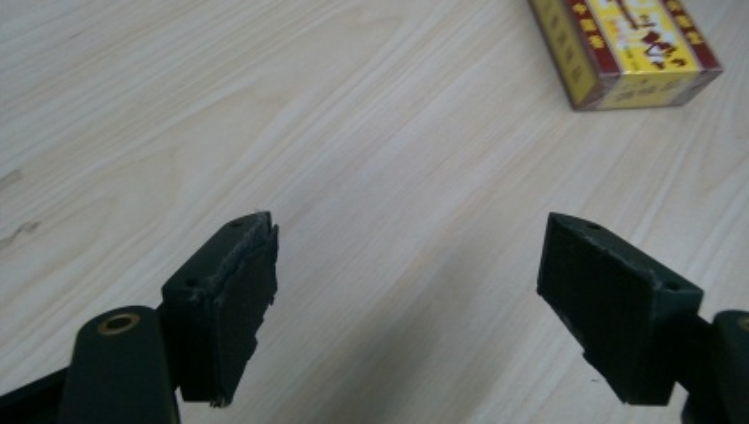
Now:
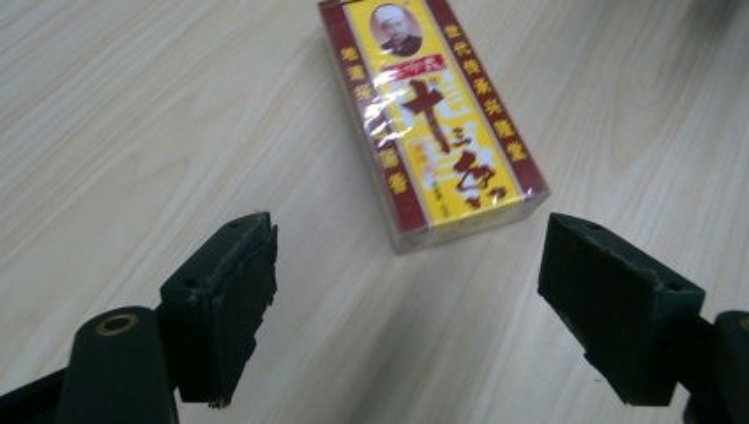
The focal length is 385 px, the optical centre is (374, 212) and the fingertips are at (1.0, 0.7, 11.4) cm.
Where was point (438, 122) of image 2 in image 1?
[628, 9]
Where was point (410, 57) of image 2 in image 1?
out of view
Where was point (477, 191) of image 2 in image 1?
[662, 58]
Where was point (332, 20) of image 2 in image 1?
out of view
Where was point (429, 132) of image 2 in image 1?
[619, 13]
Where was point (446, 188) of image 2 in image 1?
[635, 51]
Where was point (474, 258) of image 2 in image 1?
[628, 138]
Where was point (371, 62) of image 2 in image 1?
out of view
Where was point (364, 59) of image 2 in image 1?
out of view
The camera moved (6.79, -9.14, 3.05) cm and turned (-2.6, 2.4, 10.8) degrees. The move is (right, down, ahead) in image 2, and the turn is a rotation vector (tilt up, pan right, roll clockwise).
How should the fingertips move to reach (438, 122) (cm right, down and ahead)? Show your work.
Match in image 1: (628, 9)
Lens distortion: small
With the camera's turn undone = (628, 9) rotated by (2.6, -2.4, -10.8) degrees = (568, -52)
Disparity in y = -52 − 122 = -174 px
Pixels from centre = -52 − 212 = -264 px
Depth = (focal length × move down − pixels from centre × move ahead) ÷ disparity = (385 × (-9.14) − (-264) × 3.05) ÷ (-174) = (-3518.9 − (-805.2)) ÷ (-174) = -2713.7 ÷ (-174) = 15.6 cm
Right of the camera = (x − centre x) × depth ÷ focal length = (438 − 374) × 15.6 ÷ 385 = 2.6 cm
Down from the camera = (y − centre y) × depth ÷ focal length = (122 − 212) × 15.6 ÷ 385 = -3.6 cm
Offset = (right, down, depth) − fingertips = (2.6, -3.6, 15.6) − (1.0, 0.7, 11.4) = (1.6, -4.3, 4.2) cm
Between the fingers? no
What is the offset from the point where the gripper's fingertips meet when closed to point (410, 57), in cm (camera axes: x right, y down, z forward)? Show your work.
Match in image 1: out of view, so can't triangulate
Estimated depth ≈ 16.6 cm
Right of the camera = (x − centre x) × depth ÷ focal length = (410 − 374) × 16.6 ÷ 385 = 1.6 cm
Down from the camera = (y − centre y) × depth ÷ focal length = (57 − 212) × 16.6 ÷ 385 = -6.7 cm
Offset = (right, down, depth) − fingertips = (1.6, -6.7, 16.6) − (1.0, 0.7, 11.4) = (0.6, -7.4, 5.2) cm
Between the fingers? no
